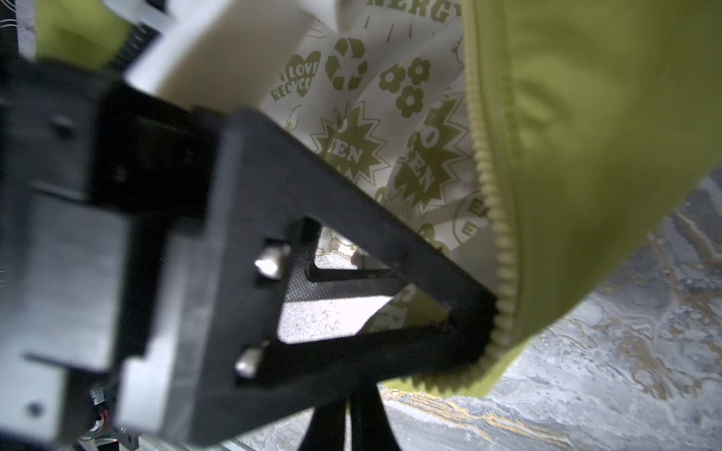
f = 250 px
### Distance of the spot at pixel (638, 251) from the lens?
0.12 metres

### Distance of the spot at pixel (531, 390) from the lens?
0.15 metres

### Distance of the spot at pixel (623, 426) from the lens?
0.13 metres

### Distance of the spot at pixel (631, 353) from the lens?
0.13 metres

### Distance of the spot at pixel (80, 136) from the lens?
0.04 metres

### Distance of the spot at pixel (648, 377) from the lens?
0.13 metres

